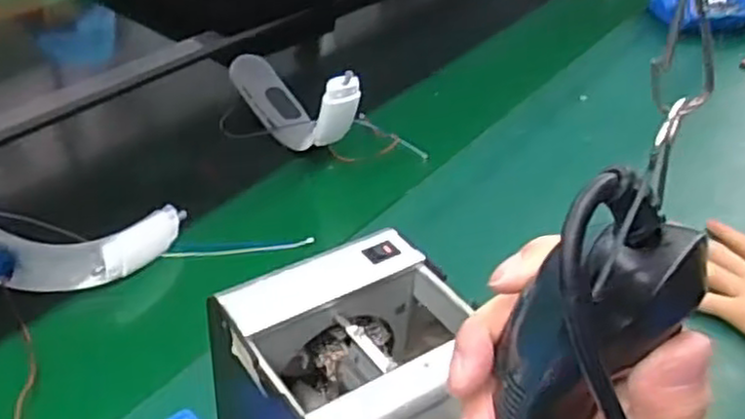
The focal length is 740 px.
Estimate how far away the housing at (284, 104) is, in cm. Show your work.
Endpoints: (228, 73), (361, 97)
Actual size: about 15.2 cm
Apparent size = sqrt((361 - 228)^2 + (97 - 73)^2) = 135 px
Depth = focal length * actual size / apparent size = 740 * 15.2 / 135 = 83.3 cm
